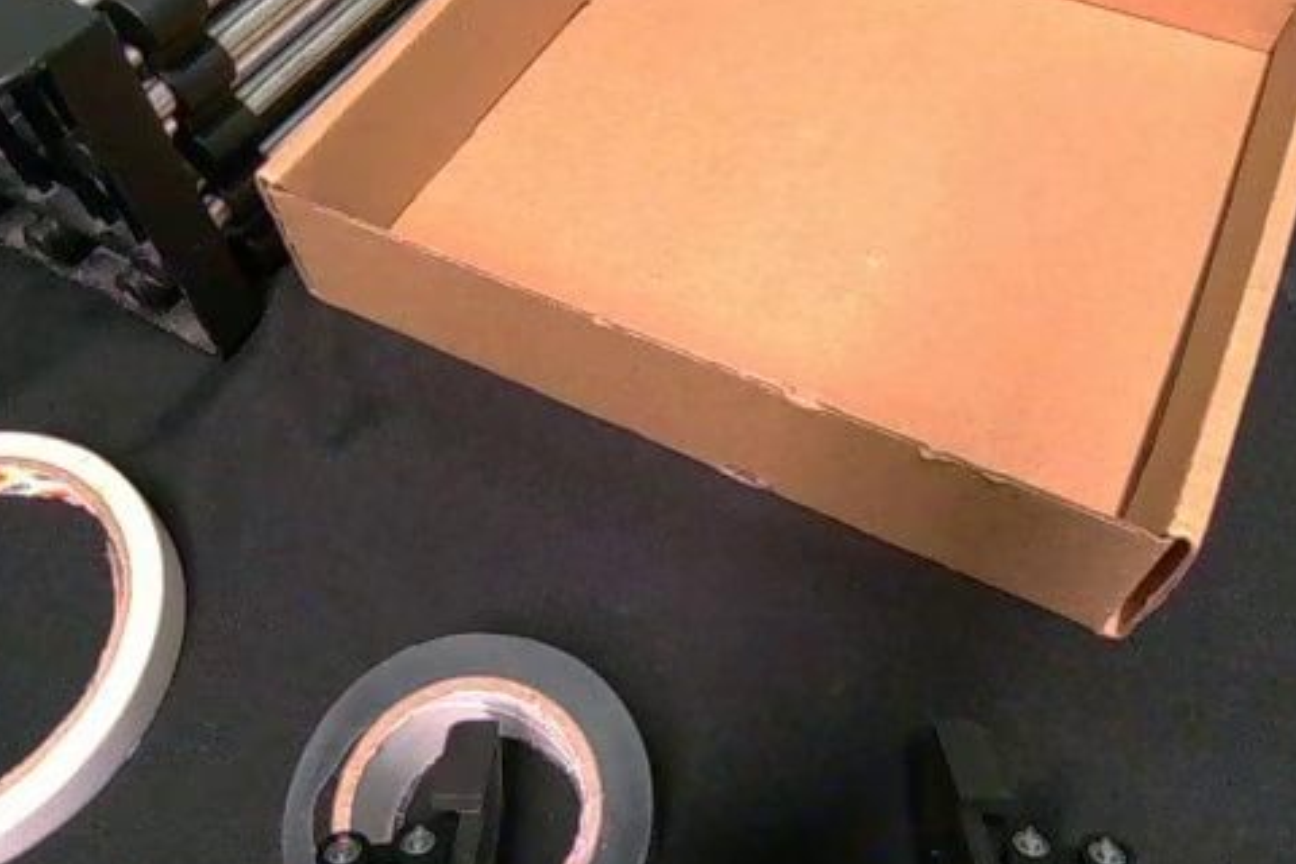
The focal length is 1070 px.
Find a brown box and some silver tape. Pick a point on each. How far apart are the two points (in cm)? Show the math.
Brown box: at (700, 379), depth ≈ 20.4 cm
Silver tape: at (595, 754), depth ≈ 18.5 cm
Offset across the image ≈ 6.9 cm
Depth offset = 20.4 − 18.5 = 1.9 cm
Distance = √(offset across the image² + depth offset²) = √(6.9² + 1.9²) = 7.2 cm
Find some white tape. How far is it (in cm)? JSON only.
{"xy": [130, 584], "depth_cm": 20.6}
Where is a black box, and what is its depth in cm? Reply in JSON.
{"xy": [25, 71], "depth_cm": 17.5}
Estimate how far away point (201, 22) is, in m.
0.21
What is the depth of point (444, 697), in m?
0.19
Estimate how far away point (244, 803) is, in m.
0.19
